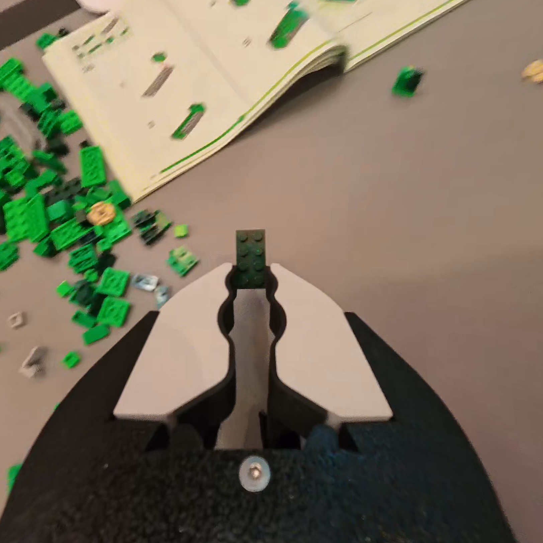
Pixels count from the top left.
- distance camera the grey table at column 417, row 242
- It's 0.183 meters away.
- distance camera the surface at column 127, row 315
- It's 0.167 meters away.
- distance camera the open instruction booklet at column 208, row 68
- It's 0.212 meters away.
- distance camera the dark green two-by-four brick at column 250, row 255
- It's 0.144 meters away.
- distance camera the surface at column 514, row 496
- It's 0.142 meters away.
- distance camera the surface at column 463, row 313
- It's 0.170 meters away.
